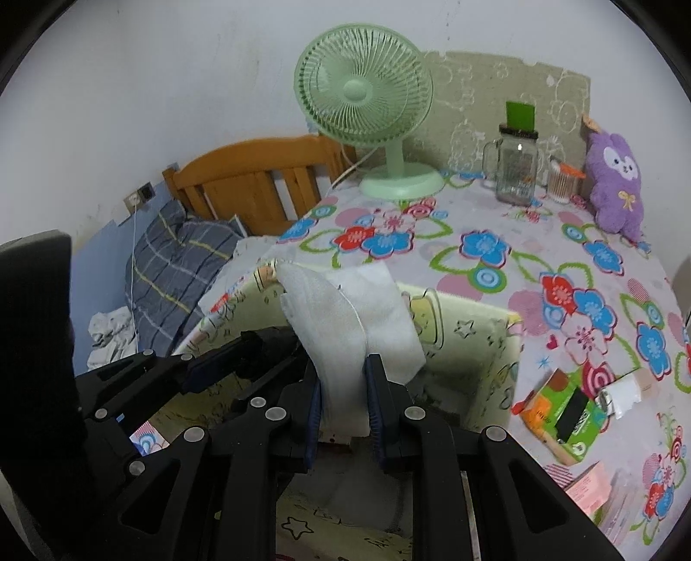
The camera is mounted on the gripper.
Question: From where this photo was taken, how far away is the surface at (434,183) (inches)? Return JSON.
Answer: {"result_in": 18.1}

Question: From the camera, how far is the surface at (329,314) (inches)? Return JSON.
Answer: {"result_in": 4.8}

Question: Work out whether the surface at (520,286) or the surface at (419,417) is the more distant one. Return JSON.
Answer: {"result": "surface at (520,286)"}

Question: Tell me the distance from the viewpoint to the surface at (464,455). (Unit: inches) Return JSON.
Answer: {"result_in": 2.5}

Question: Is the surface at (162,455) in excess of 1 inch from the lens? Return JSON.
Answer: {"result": true}

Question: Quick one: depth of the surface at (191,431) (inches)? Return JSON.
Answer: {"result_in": 2.5}

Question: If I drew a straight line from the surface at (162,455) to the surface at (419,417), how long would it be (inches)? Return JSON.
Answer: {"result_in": 3.1}

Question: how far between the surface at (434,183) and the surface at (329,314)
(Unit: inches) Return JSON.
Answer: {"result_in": 17.5}

